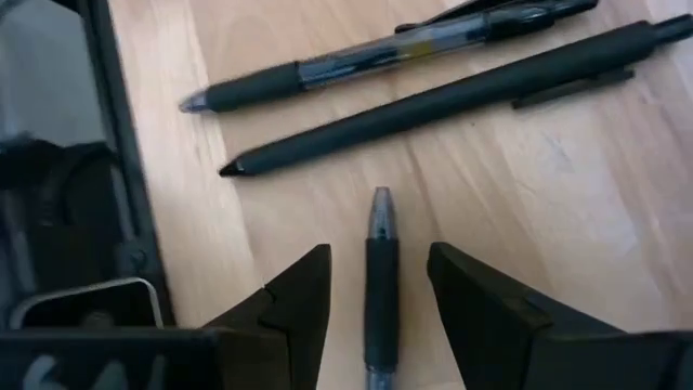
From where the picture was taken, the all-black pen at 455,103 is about 10.8cm away.
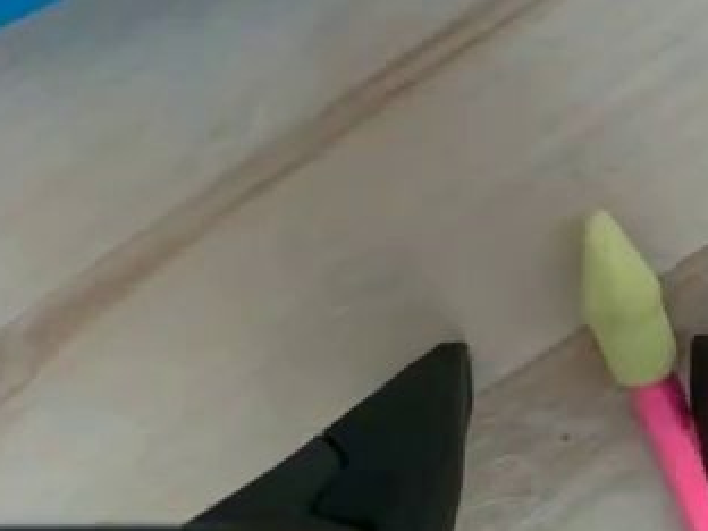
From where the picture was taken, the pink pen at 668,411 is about 9.2cm away.
